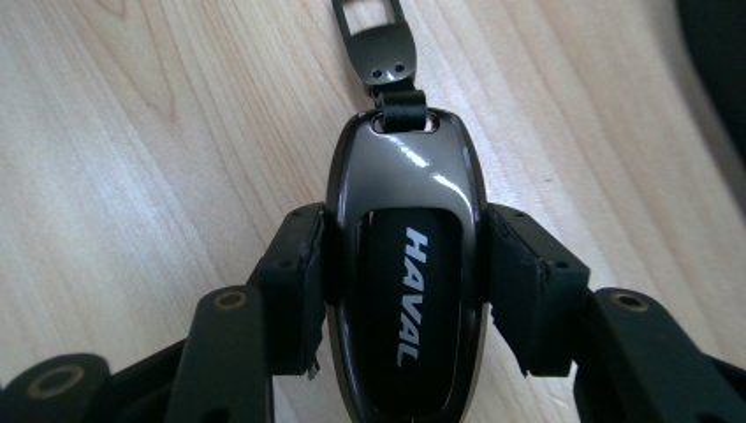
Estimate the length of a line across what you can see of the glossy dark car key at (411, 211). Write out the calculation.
Real size ≈ 3.6 cm
Opposite edges: (327, 210), (483, 212)
Size in the image = √((483 - 327)² + (212 - 210)²) = 156 px
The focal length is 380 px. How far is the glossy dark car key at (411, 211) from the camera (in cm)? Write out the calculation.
Distance from the camera = focal length × real size / size in the image = 380 × 3.6 / 156 = 8.8 cm
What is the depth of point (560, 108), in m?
0.130
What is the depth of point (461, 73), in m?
0.130
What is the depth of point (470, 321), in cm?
8.8
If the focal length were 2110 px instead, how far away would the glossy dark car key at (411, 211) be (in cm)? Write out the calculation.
Distance from the camera = focal length × real size / size in the image = 2110 × 3.6 / 156 = 48.7 cm
